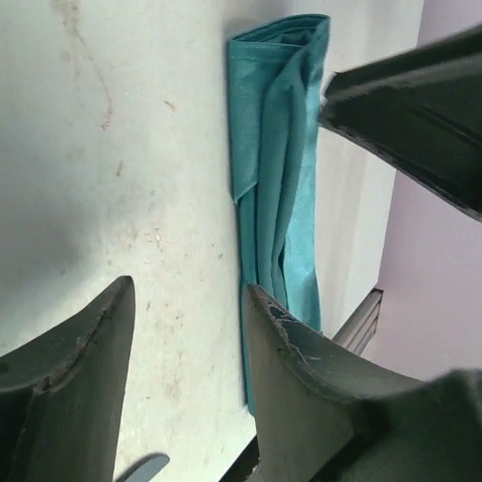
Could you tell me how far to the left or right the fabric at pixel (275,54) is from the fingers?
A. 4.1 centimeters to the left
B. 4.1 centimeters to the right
B.

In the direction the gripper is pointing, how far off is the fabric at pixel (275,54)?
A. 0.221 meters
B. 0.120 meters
B.

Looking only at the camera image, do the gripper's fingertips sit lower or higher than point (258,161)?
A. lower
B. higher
A.

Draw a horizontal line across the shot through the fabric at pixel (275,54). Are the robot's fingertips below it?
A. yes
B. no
A.

